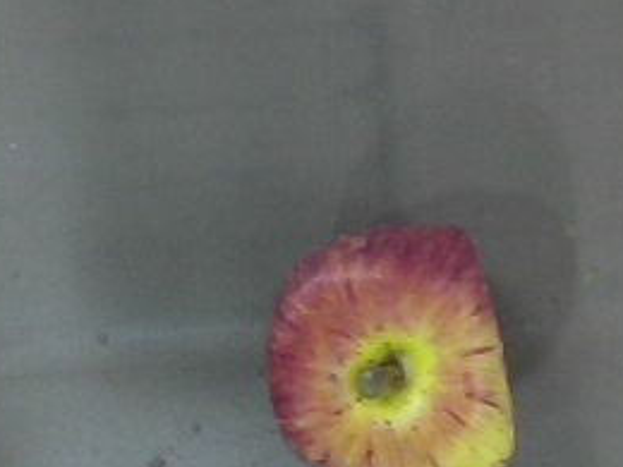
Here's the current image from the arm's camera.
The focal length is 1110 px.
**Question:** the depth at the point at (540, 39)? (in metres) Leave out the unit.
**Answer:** 0.305

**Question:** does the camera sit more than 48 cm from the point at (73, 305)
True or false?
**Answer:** false

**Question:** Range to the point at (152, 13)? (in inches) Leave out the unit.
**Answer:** 12.6

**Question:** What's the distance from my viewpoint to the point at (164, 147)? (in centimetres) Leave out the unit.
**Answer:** 32.3

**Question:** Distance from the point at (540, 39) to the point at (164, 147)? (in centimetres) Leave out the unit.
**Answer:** 11.0

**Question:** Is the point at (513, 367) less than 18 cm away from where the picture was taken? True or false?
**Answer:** false

